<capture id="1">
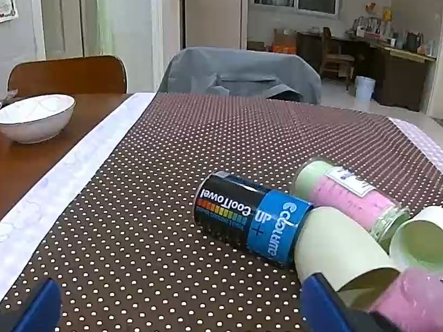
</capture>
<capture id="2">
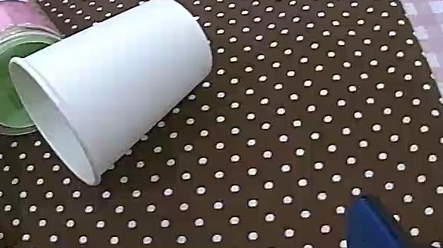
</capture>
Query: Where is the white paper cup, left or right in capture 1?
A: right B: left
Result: A
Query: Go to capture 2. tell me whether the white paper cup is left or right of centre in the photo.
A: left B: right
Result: A
